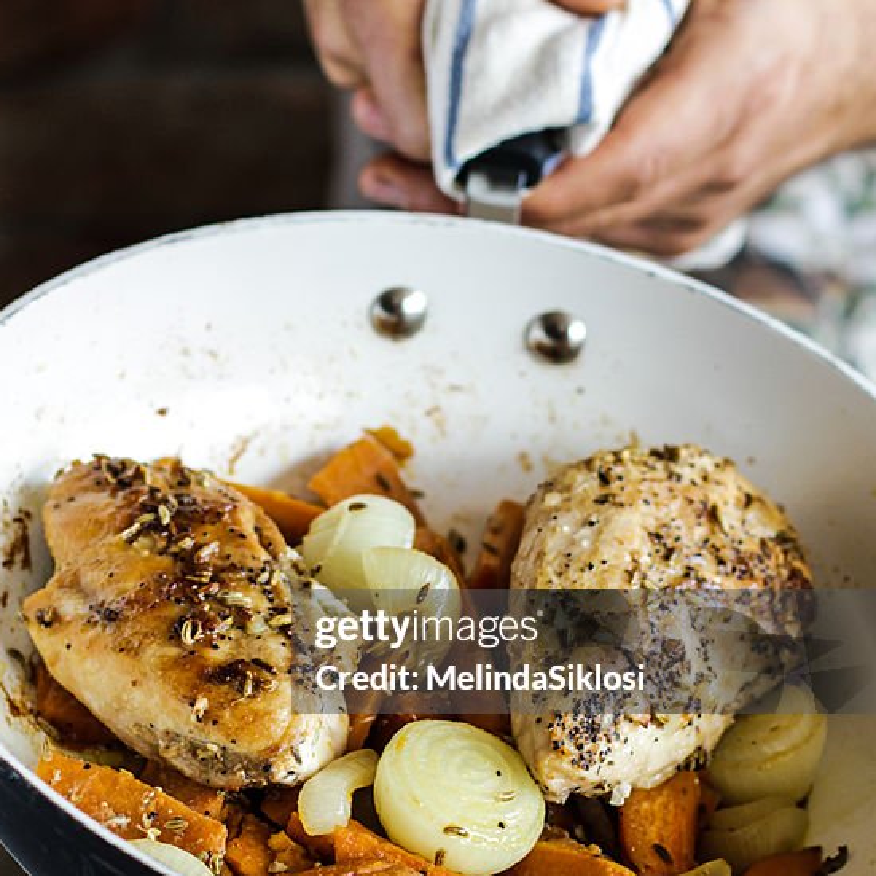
Measure the straight-line distance from the roasted chicken breast at (663, 609) to the white kitchen towel at (550, 43). In m, please.
0.186 m
Measure the straight-line distance from pixel (451, 378) to pixel (50, 308). In m, please.
0.138 m
Measure the straight-line distance from pixel (835, 72) to pixel (752, 43). In m, please.
0.085 m
